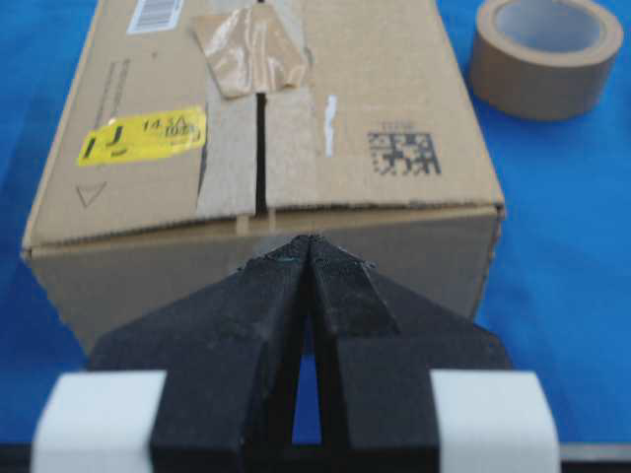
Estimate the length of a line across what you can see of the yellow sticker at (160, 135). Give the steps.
Physical size ≈ 5.6 cm
Edge pixels: (83, 146), (205, 129)
Size in the image = √((205 - 83)² + (146 - 129)²) = 123 px
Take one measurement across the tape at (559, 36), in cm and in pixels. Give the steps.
Physical size ≈ 9.6 cm
Edge pixels: (470, 60), (613, 60)
Size in the image = 613 - 470 = 143 px
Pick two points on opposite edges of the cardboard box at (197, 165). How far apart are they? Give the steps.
Physical size ≈ 19.2 cm
Edge pixels: (42, 179), (482, 141)
Size in the image = √((482 - 42)² + (179 - 141)²) = 442 px
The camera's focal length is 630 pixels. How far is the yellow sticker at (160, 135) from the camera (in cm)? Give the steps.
Distance from the camera = focal length × physical size / size in the image = 630 × 5.6 / 123 = 28.7 cm
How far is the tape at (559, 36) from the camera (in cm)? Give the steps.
Distance from the camera = focal length × physical size / size in the image = 630 × 9.6 / 143 = 42.3 cm
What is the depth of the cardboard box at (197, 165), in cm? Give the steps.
Distance from the camera = focal length × physical size / size in the image = 630 × 19.2 / 442 = 27.4 cm
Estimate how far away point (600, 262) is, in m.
0.353
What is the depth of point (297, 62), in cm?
31.6
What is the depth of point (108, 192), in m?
0.262
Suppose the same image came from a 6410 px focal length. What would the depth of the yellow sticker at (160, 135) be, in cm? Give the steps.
Distance from the camera = focal length × physical size / size in the image = 6410 × 5.6 / 123 = 291.8 cm
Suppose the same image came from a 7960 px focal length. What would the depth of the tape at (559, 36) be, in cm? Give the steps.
Distance from the camera = focal length × physical size / size in the image = 7960 × 9.6 / 143 = 534.4 cm
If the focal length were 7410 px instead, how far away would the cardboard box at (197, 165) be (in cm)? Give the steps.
Distance from the camera = focal length × physical size / size in the image = 7410 × 19.2 / 442 = 321.9 cm
